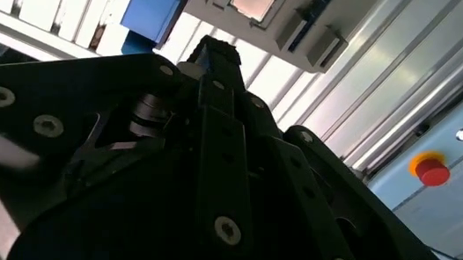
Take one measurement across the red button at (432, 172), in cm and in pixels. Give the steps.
Physical size ≈ 2.8 cm
Edge pixels: (432, 159), (432, 185)
Apparent size = 185 - 159 = 26 px
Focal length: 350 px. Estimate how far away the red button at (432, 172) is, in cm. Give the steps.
Distance from the camera = focal length · physical size / apparent size = 350 · 2.8 / 26 = 37.7 cm
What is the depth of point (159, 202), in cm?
7.2
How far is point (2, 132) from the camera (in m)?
0.07
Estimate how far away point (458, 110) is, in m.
0.35
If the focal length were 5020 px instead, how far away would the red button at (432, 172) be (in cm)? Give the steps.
Distance from the camera = focal length · physical size / apparent size = 5020 · 2.8 / 26 = 540.6 cm
